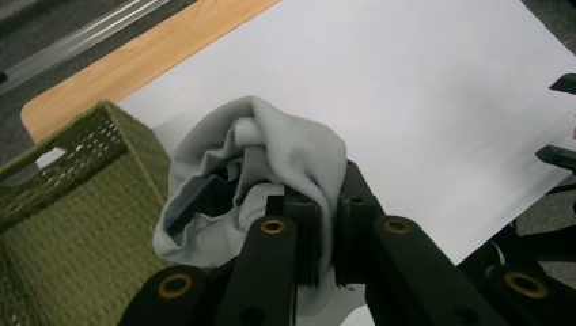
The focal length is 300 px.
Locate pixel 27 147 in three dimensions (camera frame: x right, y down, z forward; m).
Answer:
(-0.946, -0.055, 1.066)

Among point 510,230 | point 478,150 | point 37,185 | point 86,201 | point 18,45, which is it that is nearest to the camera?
point 37,185

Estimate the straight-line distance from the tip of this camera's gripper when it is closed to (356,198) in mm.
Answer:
31

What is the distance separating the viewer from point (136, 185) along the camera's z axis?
0.424 metres

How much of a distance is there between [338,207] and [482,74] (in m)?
0.517

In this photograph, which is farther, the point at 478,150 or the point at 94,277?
the point at 478,150

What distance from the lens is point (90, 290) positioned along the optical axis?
39.7 cm

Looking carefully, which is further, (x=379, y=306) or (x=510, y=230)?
(x=510, y=230)

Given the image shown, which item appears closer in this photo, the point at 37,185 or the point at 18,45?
the point at 37,185

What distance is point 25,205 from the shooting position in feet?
1.283

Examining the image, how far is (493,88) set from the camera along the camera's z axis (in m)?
0.471

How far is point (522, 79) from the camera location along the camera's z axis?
0.475 meters

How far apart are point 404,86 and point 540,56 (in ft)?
0.782

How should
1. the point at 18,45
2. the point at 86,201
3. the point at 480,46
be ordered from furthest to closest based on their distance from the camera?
the point at 18,45 → the point at 480,46 → the point at 86,201

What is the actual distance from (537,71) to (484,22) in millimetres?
117

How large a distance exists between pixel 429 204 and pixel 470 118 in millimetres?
154

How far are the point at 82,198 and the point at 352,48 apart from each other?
47.1 cm

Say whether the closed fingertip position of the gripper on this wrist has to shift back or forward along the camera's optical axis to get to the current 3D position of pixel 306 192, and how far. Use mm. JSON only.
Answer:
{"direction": "back", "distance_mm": 25}

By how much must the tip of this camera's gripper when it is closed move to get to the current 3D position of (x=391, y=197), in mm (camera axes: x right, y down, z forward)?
(146, 46, 324)

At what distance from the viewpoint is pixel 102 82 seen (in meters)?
0.471

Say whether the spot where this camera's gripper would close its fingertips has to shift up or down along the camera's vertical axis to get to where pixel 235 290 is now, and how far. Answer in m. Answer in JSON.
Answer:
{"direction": "down", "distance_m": 0.017}

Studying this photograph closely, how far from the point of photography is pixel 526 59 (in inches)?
18.96

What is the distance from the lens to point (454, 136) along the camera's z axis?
45.5 centimetres

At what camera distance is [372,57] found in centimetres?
47.6

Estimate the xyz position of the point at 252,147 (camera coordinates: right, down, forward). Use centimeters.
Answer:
(-1.2, -0.5, 10.5)

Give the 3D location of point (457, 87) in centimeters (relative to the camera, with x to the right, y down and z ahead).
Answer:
(27.4, -12.0, 47.0)

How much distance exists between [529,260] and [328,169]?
2.196ft
